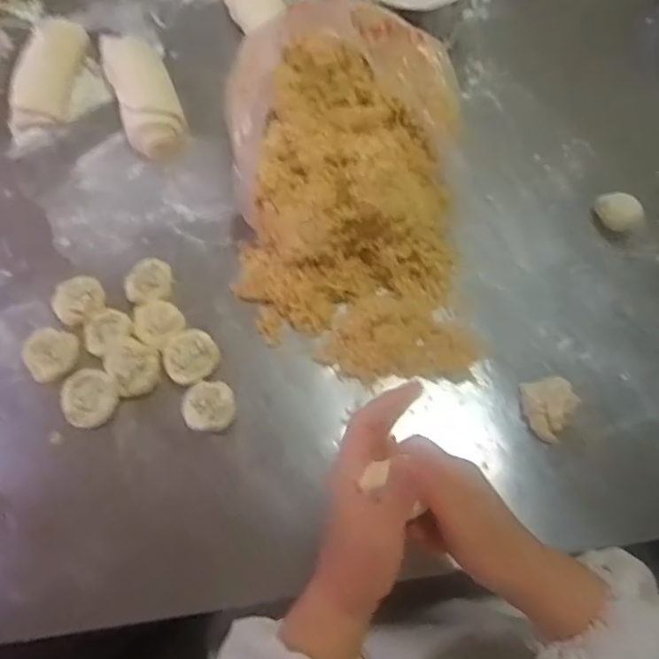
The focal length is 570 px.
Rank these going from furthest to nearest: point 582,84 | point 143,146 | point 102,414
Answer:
point 582,84, point 143,146, point 102,414

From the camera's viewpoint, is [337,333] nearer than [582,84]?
Yes

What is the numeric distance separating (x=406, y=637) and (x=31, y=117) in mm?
717

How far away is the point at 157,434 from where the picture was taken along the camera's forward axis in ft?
1.820

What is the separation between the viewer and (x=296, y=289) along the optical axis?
0.583 metres

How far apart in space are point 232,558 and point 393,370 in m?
0.227

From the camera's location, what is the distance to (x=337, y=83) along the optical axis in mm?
577

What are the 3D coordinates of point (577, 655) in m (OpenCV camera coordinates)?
(0.150, 0.198, 0.347)

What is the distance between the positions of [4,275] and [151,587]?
370mm

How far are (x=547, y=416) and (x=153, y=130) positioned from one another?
0.536 m

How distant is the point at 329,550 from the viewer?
0.364 metres

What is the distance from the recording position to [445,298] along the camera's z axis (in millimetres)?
601

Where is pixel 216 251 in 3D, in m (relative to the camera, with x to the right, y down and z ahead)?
(-0.125, -0.086, 0.633)

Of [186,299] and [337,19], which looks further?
[186,299]

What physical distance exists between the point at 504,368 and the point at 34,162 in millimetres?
590

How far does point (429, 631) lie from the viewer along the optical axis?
517 millimetres

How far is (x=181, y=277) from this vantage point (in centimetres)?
61.9

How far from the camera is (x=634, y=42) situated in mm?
791

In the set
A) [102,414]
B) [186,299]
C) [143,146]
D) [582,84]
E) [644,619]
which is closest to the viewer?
[644,619]

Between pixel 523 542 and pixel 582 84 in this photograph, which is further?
pixel 582 84

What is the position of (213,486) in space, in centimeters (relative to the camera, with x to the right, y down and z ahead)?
(-10.9, 14.7, 53.4)

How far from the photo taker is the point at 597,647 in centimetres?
34.3

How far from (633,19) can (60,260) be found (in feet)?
2.650
